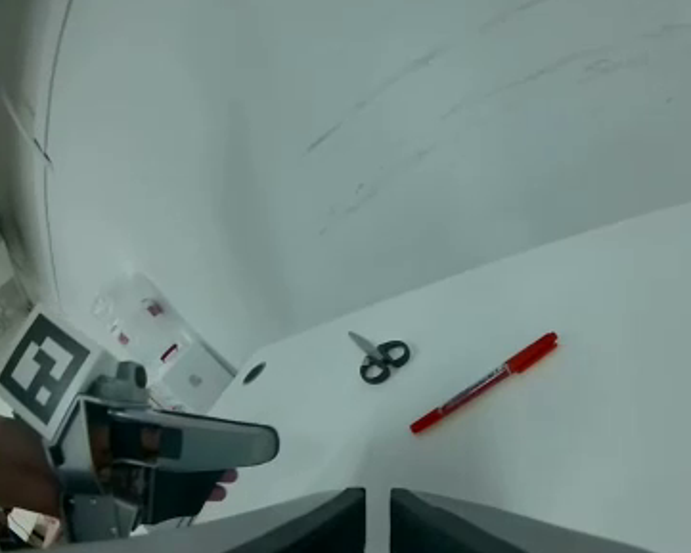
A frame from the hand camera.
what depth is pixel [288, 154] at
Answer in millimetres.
675 mm
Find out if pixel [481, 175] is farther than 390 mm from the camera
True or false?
true
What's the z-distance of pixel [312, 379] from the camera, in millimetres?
408 mm
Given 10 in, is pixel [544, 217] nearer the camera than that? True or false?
false
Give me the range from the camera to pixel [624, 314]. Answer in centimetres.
17.3 cm
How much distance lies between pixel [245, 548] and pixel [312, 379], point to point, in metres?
0.369 m
